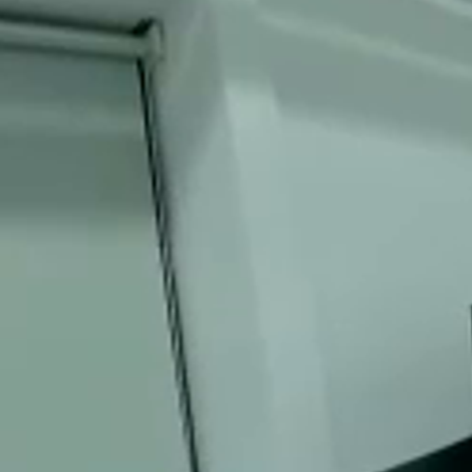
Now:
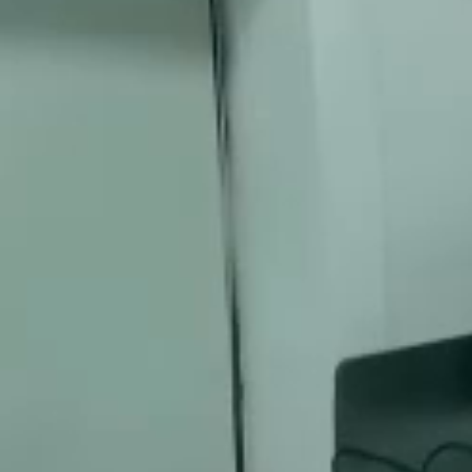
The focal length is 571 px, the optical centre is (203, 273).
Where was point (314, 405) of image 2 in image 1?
out of view
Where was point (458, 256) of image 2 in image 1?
[395, 384]
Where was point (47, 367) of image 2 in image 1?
out of view
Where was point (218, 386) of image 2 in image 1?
out of view
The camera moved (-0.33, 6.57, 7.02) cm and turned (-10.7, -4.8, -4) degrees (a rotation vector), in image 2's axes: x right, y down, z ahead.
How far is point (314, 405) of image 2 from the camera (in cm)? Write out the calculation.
Same point in image 1: out of view, so can't triangulate
Depth ~ 72.5 cm
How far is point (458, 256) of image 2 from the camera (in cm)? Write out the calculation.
Same point in image 1: (395, 384)
Lens distortion: too large to triangulate
Depth ~ 83.4 cm
